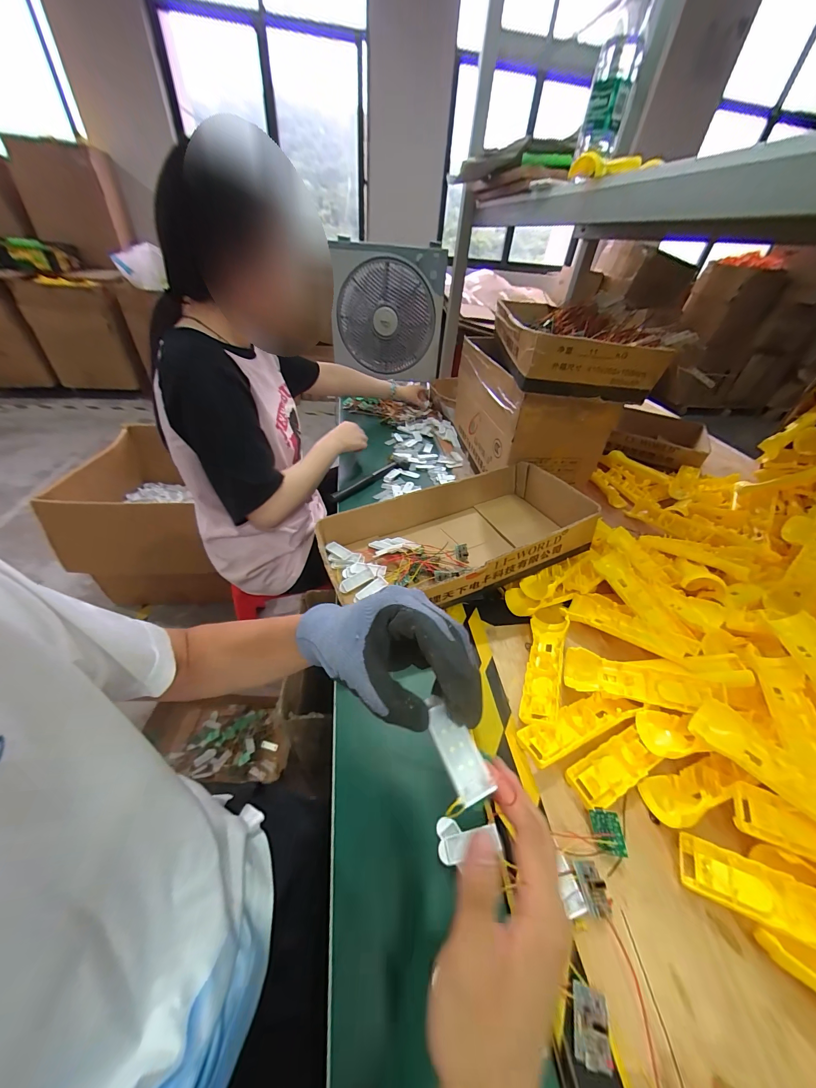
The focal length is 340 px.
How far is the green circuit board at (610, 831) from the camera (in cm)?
32.7
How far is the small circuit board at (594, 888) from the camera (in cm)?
30.2
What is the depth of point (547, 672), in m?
0.44
